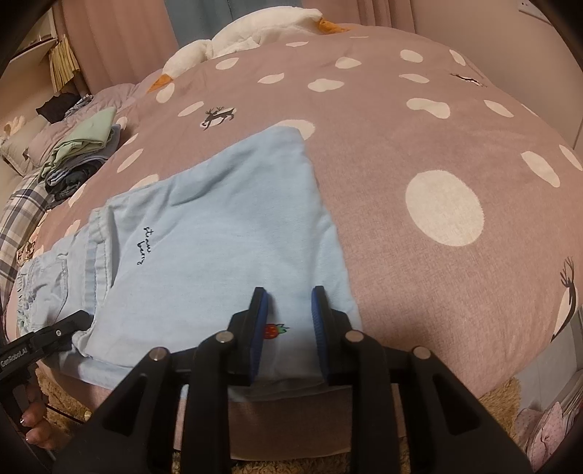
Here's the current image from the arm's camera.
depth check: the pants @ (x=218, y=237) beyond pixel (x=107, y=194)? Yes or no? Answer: No
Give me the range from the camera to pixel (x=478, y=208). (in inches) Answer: Approx. 4.9in
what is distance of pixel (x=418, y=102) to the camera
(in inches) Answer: Approx. 9.5in
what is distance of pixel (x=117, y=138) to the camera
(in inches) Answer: Approx. 17.6in
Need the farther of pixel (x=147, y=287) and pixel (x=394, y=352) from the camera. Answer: Pixel (x=147, y=287)
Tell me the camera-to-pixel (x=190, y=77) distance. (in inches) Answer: Approx. 18.1in
